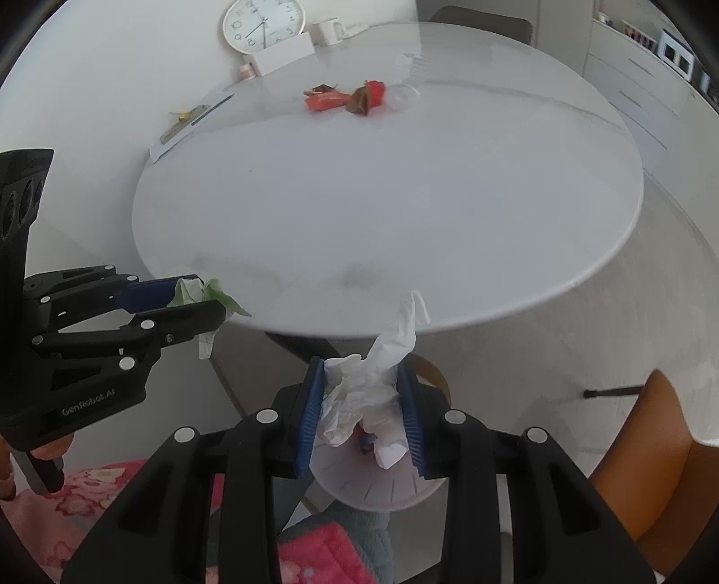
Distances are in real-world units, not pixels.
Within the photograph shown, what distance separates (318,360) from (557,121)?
0.530 m

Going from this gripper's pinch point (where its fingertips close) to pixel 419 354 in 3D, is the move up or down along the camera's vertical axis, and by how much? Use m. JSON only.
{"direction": "down", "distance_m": 0.174}

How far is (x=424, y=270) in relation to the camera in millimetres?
254

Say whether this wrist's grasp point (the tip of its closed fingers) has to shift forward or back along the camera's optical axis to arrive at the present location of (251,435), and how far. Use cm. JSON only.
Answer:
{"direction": "back", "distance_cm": 6.2}

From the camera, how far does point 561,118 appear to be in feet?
1.037

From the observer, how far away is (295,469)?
65 mm

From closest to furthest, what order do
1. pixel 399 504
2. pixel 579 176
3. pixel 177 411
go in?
pixel 579 176 → pixel 399 504 → pixel 177 411

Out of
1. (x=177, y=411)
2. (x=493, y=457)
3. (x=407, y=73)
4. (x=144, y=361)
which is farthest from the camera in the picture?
(x=177, y=411)

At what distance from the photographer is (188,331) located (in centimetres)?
11.7

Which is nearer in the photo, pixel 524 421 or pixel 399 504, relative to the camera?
pixel 399 504

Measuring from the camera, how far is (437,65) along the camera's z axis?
17.24 inches

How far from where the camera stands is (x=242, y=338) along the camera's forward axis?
1109 mm

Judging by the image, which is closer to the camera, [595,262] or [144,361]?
[144,361]

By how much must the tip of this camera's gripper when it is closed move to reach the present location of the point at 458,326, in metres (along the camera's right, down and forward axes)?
(0.087, -0.009, 0.103)

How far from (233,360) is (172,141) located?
88.7 centimetres

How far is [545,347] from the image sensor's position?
854 mm

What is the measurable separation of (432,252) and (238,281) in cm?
21.0

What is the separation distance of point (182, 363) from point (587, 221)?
1.243m

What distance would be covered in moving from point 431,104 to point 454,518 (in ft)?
1.623

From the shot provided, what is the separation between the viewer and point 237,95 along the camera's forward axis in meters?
0.560

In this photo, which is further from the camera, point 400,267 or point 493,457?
point 400,267

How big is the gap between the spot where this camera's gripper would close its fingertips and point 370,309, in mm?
123

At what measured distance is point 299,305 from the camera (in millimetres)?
265

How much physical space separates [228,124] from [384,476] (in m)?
0.823

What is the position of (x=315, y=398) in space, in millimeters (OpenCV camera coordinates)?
(-16, 38, 96)

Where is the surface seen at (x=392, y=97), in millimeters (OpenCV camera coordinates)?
(51, -305, 344)

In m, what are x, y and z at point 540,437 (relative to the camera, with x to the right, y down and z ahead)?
(0.054, 0.042, 0.061)
